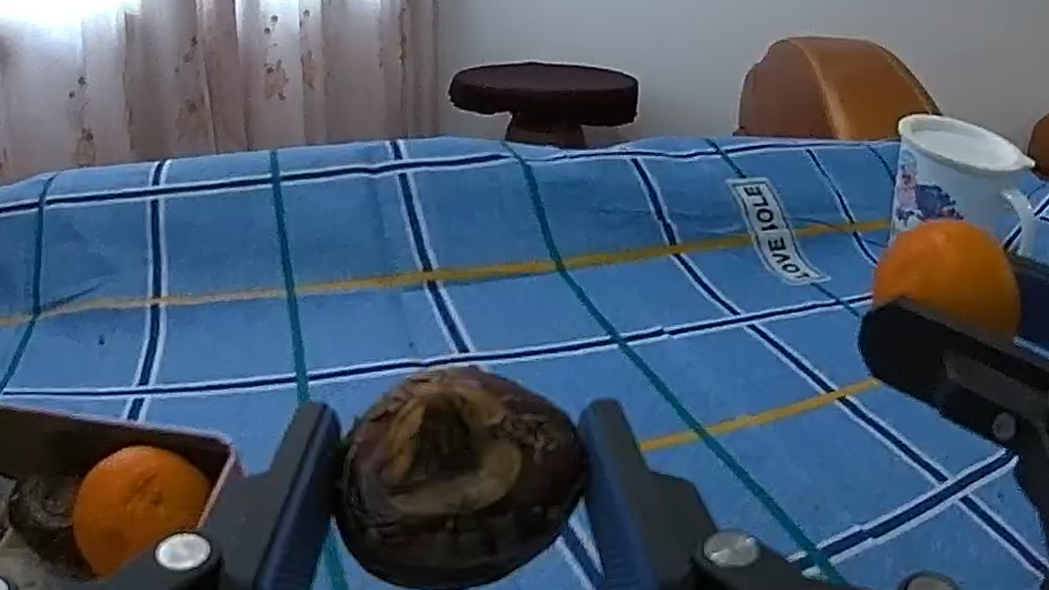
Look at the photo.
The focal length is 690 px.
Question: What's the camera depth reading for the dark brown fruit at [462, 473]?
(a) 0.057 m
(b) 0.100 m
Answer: (b)

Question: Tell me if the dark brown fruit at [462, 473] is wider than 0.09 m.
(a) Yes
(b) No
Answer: (b)

